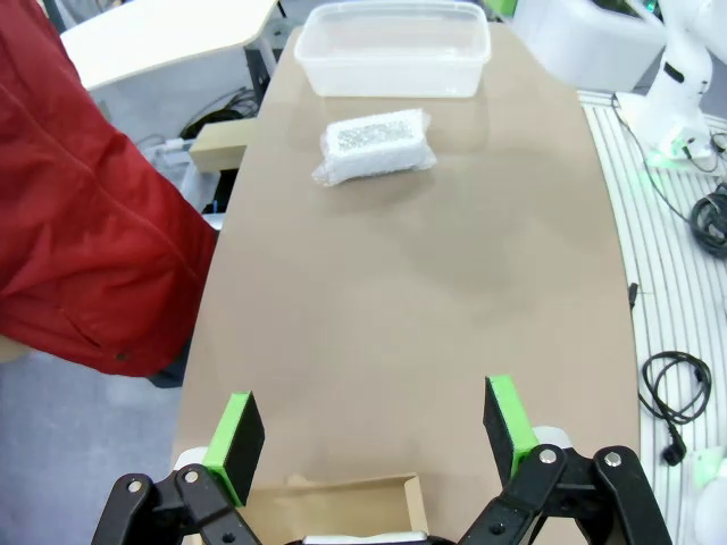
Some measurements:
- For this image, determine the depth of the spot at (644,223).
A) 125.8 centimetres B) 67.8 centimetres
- B
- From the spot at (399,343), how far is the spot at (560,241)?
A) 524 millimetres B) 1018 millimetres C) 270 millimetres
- C
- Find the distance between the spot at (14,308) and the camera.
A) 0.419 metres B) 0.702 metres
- A
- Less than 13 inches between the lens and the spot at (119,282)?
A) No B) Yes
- A
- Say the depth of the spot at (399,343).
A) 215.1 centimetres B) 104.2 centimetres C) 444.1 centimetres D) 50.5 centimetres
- D
